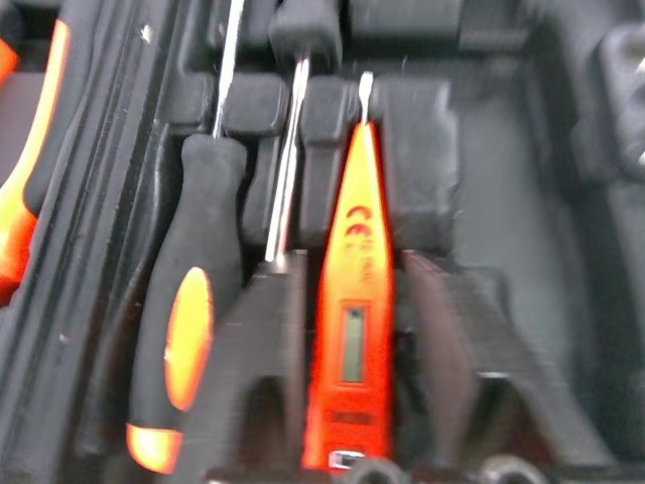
The point at (60, 309) — depth, in mm? Return JSON.
=> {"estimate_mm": 93}
Would you say the point at (57, 156) sits under 200 mm away from the camera? Return JSON.
=> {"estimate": true}
I'd like the distance from the camera to the little orange tester screwdriver at (347, 301). In mm, please. Return JSON.
=> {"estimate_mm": 90}
How much more distant from the viewpoint is the point at (131, 16) than the point at (334, 278), in mm? Return JSON.
=> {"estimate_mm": 25}
